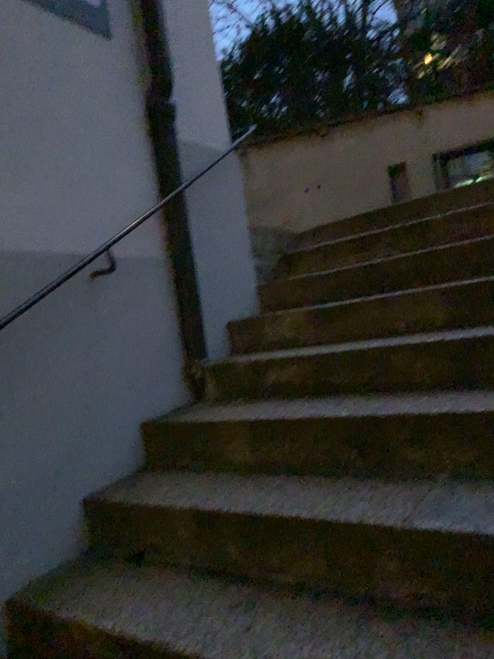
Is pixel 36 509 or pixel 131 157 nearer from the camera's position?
pixel 36 509

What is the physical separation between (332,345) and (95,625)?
125 centimetres

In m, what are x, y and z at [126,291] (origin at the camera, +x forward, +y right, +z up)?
(2.23, -0.49, 0.13)

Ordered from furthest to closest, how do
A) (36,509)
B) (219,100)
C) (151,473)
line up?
(219,100) > (151,473) > (36,509)

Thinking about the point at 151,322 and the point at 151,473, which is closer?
the point at 151,473

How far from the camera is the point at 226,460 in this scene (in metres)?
1.90

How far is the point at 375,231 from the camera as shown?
297cm

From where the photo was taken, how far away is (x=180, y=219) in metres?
2.52

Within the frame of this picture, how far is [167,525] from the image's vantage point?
1.64 metres

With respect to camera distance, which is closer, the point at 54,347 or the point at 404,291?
the point at 54,347

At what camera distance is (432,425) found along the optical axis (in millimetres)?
1499

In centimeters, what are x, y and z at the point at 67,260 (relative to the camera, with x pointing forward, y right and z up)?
(200, -65, 23)

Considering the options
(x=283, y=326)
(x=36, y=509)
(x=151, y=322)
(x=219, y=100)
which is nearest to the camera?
(x=36, y=509)

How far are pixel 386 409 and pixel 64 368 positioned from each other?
43.2 inches

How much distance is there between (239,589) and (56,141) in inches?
64.4

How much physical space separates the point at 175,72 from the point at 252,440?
190 centimetres

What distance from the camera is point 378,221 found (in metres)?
3.05

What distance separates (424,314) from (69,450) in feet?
4.65

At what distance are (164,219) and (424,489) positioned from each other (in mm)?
1554

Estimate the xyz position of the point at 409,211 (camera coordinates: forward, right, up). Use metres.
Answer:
(2.96, 0.88, 0.60)

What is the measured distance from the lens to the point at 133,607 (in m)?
1.45

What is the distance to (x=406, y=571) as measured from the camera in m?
1.22

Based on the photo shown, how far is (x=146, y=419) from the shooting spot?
2.23 metres
